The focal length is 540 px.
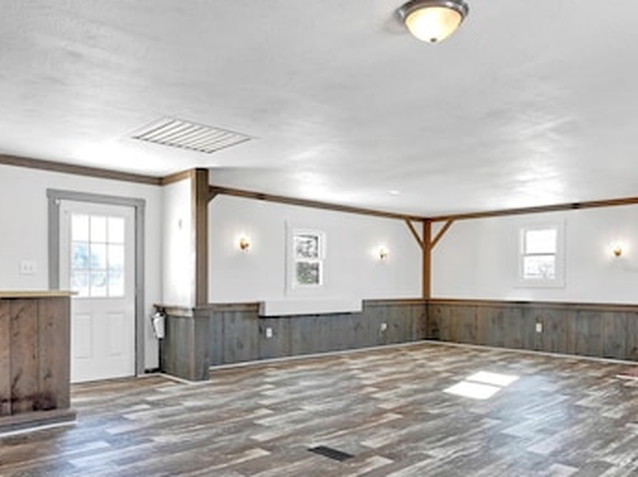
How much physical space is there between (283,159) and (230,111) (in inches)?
61.1

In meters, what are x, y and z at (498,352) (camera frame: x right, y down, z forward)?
(3.03, 1.92, 8.66)

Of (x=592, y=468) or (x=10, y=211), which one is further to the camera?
(x=10, y=211)

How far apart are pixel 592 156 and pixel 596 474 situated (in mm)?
3264

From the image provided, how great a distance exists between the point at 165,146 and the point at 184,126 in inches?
31.0

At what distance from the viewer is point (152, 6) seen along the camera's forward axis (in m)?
2.70

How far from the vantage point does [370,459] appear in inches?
137

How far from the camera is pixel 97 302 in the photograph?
257 inches

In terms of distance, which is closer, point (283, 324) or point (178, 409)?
point (178, 409)

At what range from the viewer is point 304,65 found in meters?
3.32

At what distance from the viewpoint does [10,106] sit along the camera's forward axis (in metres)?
4.36

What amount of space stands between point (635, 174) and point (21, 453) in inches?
255

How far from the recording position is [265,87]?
12.2ft

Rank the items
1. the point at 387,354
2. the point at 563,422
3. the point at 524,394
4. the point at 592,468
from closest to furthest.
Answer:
the point at 592,468
the point at 563,422
the point at 524,394
the point at 387,354

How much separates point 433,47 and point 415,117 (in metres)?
1.25

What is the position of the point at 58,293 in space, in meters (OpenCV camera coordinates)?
(-2.12, 0.47, 4.66)

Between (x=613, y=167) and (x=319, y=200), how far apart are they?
4.27 m

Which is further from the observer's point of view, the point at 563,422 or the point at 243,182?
the point at 243,182

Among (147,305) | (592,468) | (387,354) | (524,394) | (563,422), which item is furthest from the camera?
(387,354)

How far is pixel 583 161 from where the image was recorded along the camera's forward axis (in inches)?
214

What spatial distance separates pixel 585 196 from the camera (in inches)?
297

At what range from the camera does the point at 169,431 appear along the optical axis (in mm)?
4243

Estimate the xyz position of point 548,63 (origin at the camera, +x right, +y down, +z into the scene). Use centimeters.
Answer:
(134, -100, 310)
